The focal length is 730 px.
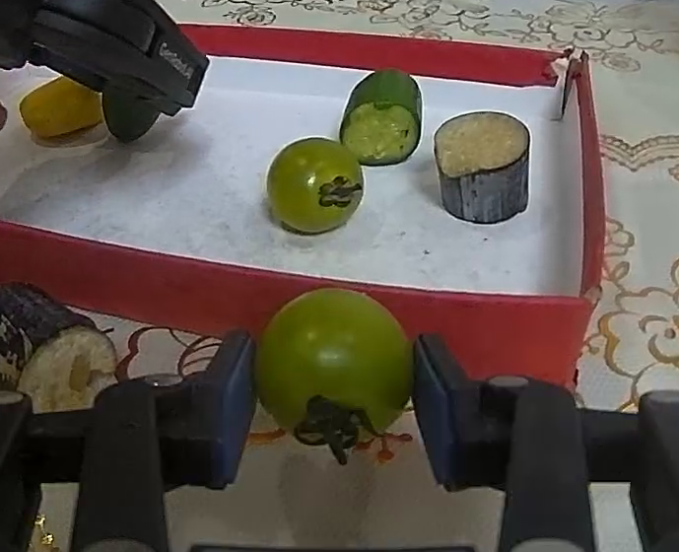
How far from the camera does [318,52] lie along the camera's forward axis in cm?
35.6

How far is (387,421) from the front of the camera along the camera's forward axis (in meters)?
0.136

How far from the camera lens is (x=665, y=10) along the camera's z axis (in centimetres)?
50.7

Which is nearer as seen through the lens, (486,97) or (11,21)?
(11,21)

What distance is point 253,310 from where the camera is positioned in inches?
8.27

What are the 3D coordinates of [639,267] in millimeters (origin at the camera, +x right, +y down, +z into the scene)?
(111, -1, 258)

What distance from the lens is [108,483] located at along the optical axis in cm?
7.2

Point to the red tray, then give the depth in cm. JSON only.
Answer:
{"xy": [257, 279], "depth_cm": 20.0}

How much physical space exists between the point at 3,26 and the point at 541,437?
0.516ft

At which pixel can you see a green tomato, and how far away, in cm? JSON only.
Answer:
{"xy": [332, 369], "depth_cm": 13.0}

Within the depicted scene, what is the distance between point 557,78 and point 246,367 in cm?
26.5

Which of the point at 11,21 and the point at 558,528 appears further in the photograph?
the point at 11,21

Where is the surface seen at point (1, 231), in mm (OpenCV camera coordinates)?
(-108, -12, 218)

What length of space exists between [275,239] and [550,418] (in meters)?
0.191

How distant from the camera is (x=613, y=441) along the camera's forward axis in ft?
0.294

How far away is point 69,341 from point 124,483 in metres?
0.123

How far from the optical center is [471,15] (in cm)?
47.5

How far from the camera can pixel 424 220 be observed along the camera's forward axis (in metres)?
0.278

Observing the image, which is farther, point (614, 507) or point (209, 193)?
point (209, 193)
